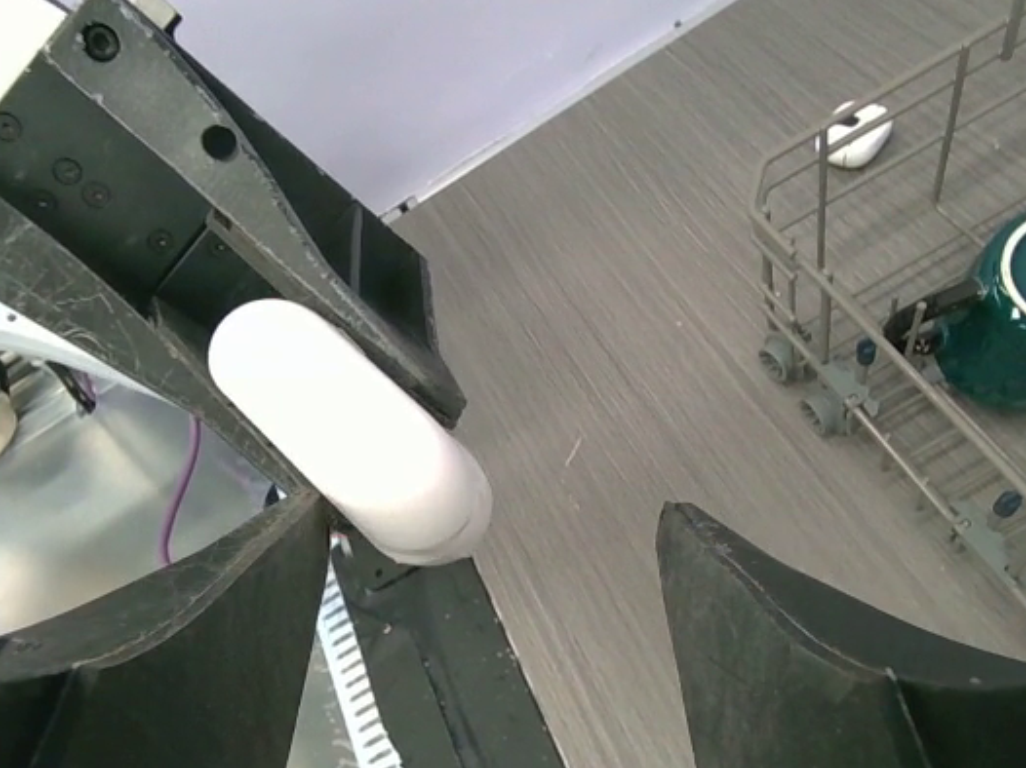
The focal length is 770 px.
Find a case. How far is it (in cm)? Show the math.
Pixel: (346, 435)
Edge pixels: (234, 311), (473, 550)
Size in pixels = sqrt((473 - 234)^2 + (550 - 311)^2) = 338 px
True size: about 6.5 cm
Depth = focal length * true size / size in pixels = 770 * 6.5 / 338 = 14.8 cm
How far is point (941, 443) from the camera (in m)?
0.462
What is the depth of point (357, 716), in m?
0.519
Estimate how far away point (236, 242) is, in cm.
17.0
